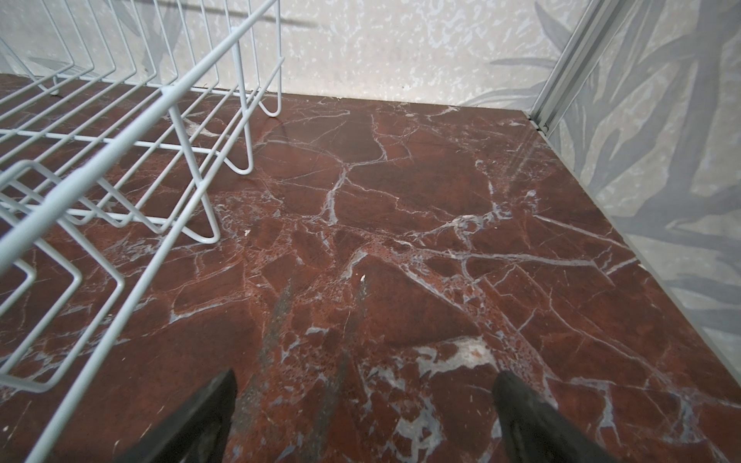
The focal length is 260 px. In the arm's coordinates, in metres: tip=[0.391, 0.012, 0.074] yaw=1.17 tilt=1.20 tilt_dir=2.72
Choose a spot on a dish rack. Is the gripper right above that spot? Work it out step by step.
Dish rack: at (63, 206)
Where the gripper would land: (350, 416)
Error right in the image: about -0.086 m
Error up in the image: about 0.030 m
Image right, in the arm's axes = (cos(yaw), sin(yaw)) = (cos(1.17), sin(1.17)) = (0.390, 0.921)
Image up, in the arm's axes = (-sin(yaw), cos(yaw)) = (-0.921, 0.390)
Move = error right * image right + error up * image up = -0.086 * (0.390, 0.921) + 0.030 * (-0.921, 0.390) = (-0.061, -0.068) m
New position = tip + move = (0.391, 0.012) + (-0.061, -0.068) = (0.330, -0.056) m
Length of the move = sqrt((-0.061)^2 + (-0.068)^2) = 0.091 m
Lined up (within 0.02 m)? 0.091 >= 0.02, so no
